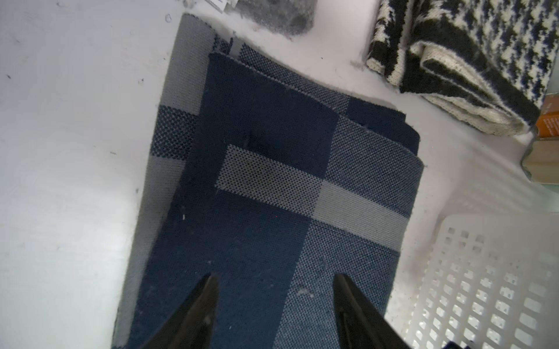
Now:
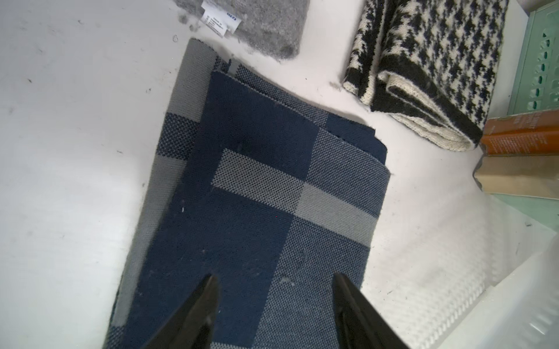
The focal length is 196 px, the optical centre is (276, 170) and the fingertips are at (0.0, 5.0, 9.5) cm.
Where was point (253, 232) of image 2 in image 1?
[265, 239]
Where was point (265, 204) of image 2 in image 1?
[278, 207]
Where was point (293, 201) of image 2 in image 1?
[310, 203]
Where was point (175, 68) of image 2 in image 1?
[167, 52]
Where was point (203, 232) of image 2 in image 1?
[208, 241]
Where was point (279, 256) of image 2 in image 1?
[296, 265]
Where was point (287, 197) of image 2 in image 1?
[303, 197]
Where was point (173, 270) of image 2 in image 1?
[177, 285]
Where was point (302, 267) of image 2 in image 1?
[322, 276]
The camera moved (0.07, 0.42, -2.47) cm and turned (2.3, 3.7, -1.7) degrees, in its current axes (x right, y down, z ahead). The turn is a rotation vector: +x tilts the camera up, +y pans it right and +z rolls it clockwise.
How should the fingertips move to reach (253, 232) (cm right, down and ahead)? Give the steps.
In image 1: (265, 239)
Lens distortion: small
Corrected for the turn = (265, 239) rotated by (-2.3, -3.7, 1.7) degrees = (250, 248)
Disparity in y = 248 - 232 = 16 px
Pixels from centre = 248 - 170 = 78 px
Depth = (focal length * move down - pixels from centre * move ahead) / disparity = (196 * 0.42 - 78 * (-2.47)) / 16 = (82.32 - (-192.66)) / 16 = 274.98 / 16 = 17.2 cm
Right of the camera ≈ -2.0 cm
Down from the camera ≈ 5.1 cm
Offset = (right, down, depth) - fingertips = (-2.0, 5.1, 17.2) - (0.0, 5.0, 9.5) = (-2.0, 0.1, 7.7) cm
If I closed now, would that point be between the fingertips? no
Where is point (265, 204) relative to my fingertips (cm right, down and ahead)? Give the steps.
In image 1: (278, 207)
Lens distortion: small
Corrected for the turn = (278, 207) rotated by (-2.3, -3.7, 1.7) degrees = (264, 215)
Disparity in y = 215 - 204 = 11 px
Pixels from centre = 215 - 170 = 45 px
Depth = (focal length * move down - pixels from centre * move ahead) / disparity = (196 * 0.42 - 45 * (-2.47)) / 11 = (82.32 - (-111.15)) / 11 = 193.47 / 11 = 17.6 cm
Right of the camera ≈ -1.0 cm
Down from the camera ≈ 2.8 cm
Offset = (right, down, depth) - fingertips = (-1.0, 2.8, 17.6) - (0.0, 5.0, 9.5) = (-1.0, -2.2, 8.1) cm
If I closed now, would that point be between the fingertips? no
